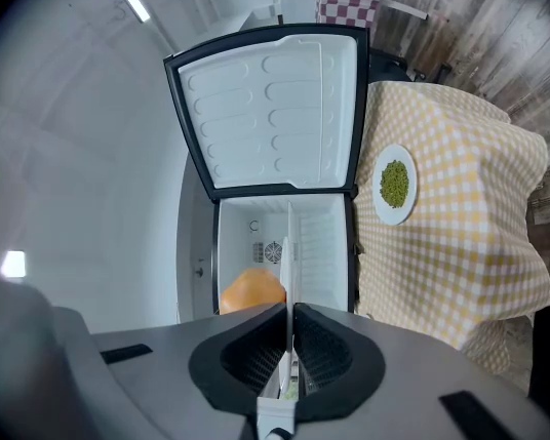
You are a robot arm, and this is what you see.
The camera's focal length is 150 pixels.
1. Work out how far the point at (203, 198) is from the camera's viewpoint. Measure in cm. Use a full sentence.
The camera is separated from the point at (203, 198) by 309.7 centimeters.
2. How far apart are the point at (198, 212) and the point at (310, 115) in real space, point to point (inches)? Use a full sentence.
The estimated distance from the point at (310, 115) to the point at (198, 212) is 121.5 inches.
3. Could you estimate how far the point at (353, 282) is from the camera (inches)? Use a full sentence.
The depth of the point at (353, 282) is 16.5 inches.
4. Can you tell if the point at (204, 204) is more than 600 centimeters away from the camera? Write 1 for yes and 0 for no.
0
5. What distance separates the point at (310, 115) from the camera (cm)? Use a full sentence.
In this image, the depth of the point at (310, 115) is roughly 31.5 centimeters.
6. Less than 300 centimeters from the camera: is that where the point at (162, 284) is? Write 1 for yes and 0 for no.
1
